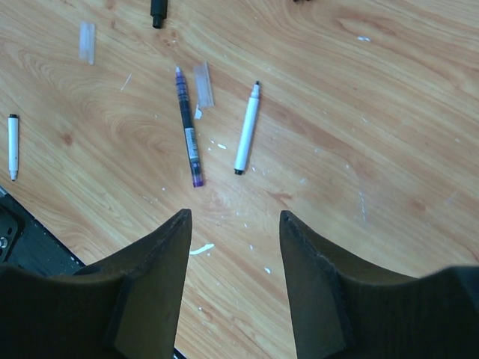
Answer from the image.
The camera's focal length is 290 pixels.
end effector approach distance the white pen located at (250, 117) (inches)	5.1
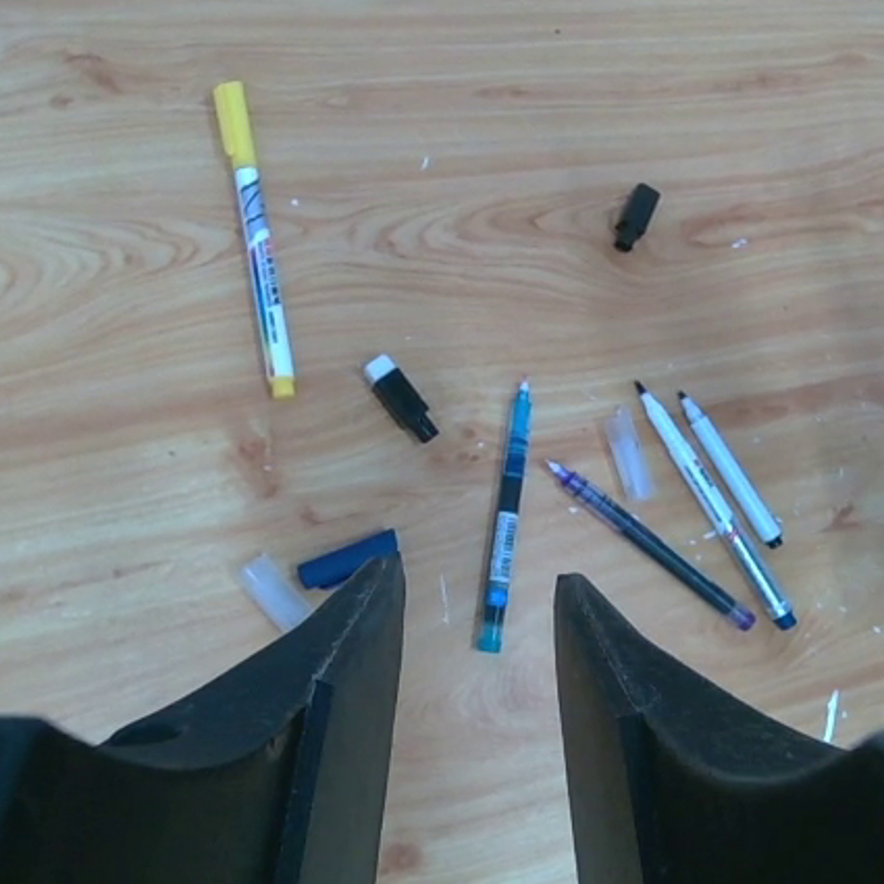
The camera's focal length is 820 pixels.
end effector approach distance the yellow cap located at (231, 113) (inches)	10.1
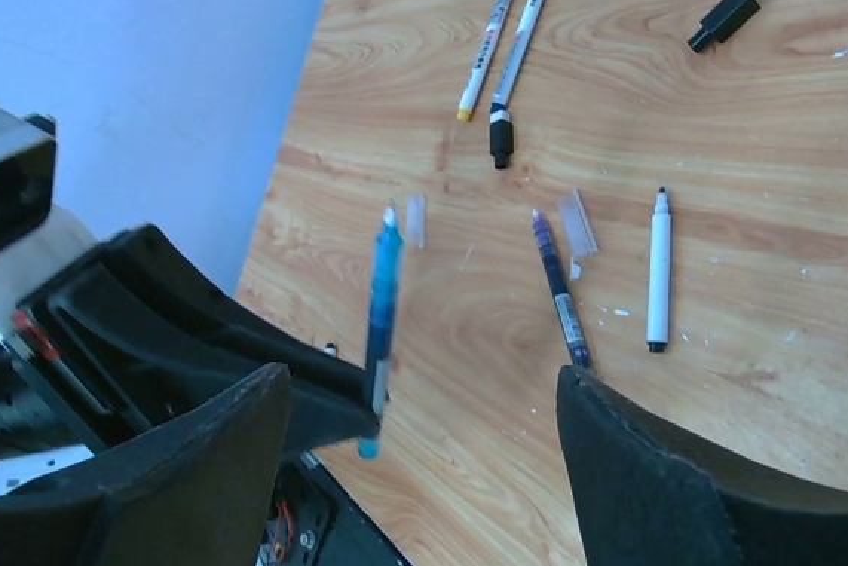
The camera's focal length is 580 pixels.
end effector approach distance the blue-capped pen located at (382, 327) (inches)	1.7
